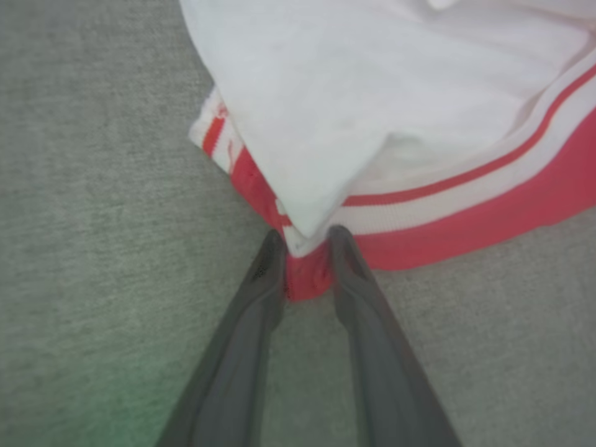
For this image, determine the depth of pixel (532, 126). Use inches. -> 3.9in
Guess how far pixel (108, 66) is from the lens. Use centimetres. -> 9.2cm
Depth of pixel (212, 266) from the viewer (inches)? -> 3.6in
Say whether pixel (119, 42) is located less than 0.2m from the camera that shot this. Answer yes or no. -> yes
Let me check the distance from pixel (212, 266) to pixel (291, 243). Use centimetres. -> 2.4cm
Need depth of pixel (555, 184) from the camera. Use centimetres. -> 10.0cm
